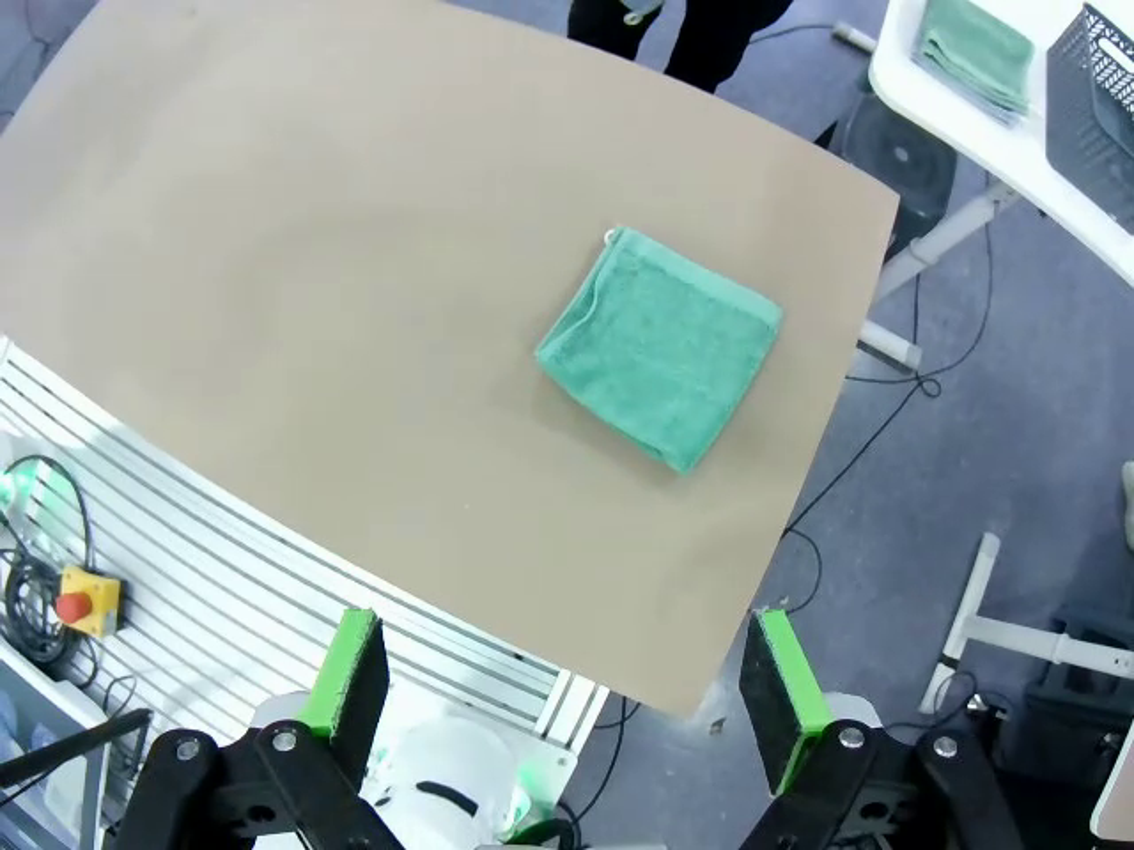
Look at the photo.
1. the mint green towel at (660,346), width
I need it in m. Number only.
0.172
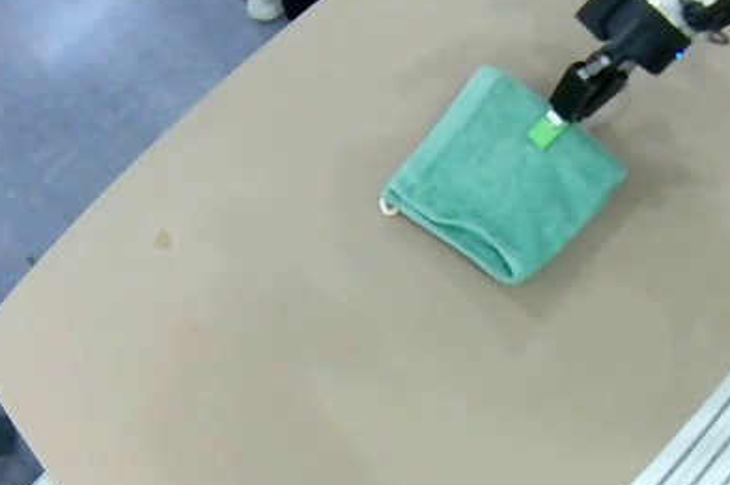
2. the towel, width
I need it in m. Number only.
0.171
